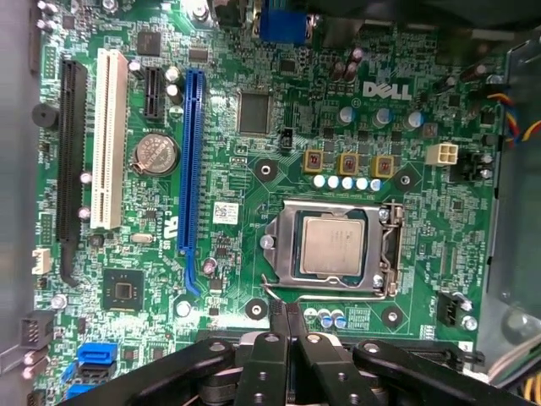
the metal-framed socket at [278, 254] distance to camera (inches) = 7.1
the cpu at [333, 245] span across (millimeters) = 32
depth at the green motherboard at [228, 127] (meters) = 0.177
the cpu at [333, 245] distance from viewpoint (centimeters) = 17.7
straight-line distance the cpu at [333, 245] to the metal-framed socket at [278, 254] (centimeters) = 2.9
